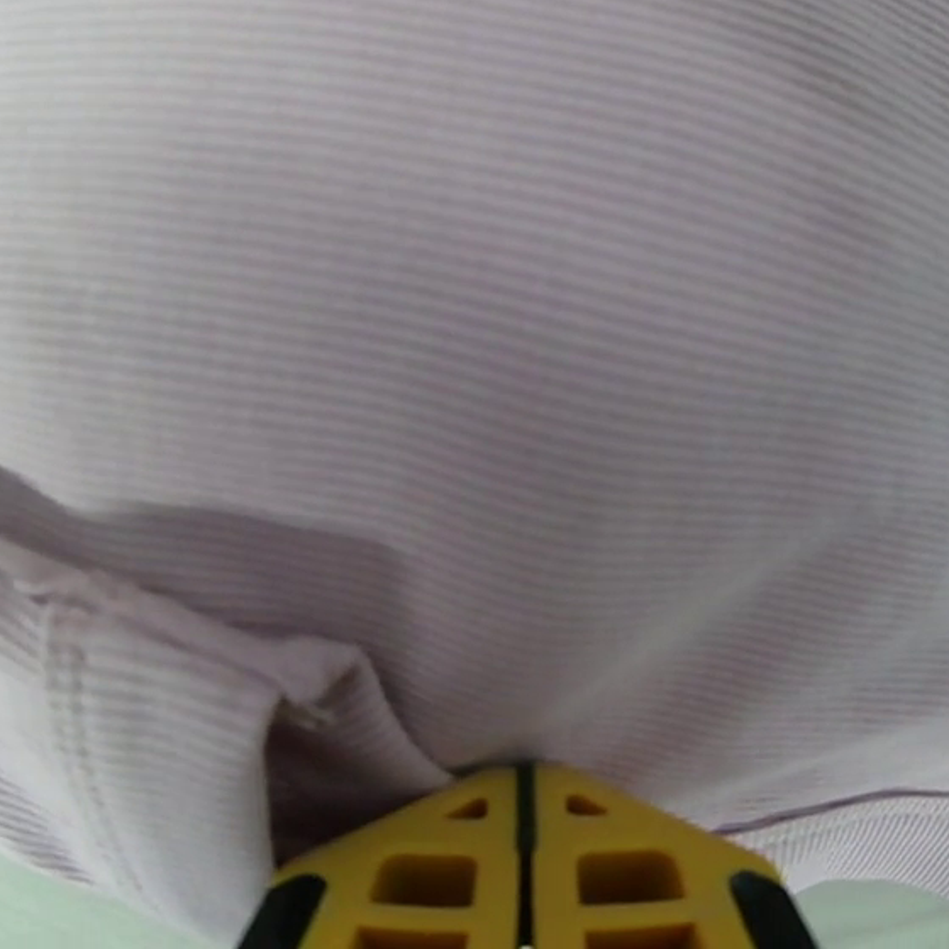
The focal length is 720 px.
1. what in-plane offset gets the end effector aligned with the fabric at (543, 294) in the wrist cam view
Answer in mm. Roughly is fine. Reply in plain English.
Needs 2mm to the left and 67mm up to point at the fabric at (543, 294).
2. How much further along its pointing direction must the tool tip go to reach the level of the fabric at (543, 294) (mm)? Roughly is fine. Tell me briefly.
Around 7mm forward.
